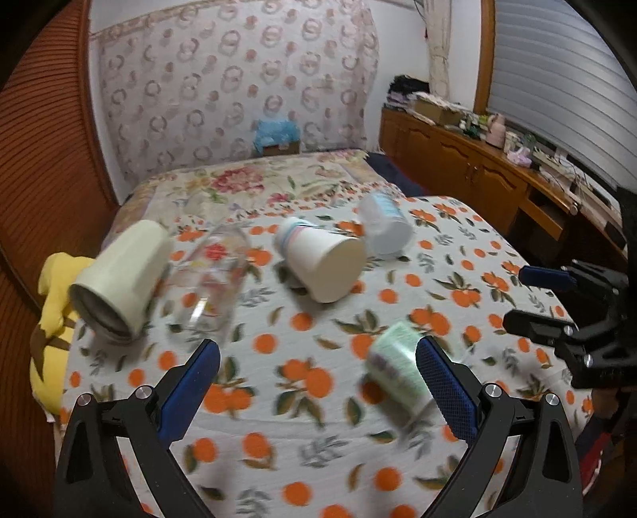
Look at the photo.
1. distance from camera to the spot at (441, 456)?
About 0.136m from the camera.
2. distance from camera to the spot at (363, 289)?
About 0.265m from the camera.
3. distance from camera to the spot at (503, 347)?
About 0.204m from the camera.
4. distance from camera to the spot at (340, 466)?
About 0.139m from the camera.
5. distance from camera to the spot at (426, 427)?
About 0.157m from the camera.
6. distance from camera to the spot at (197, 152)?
About 1.688m from the camera.
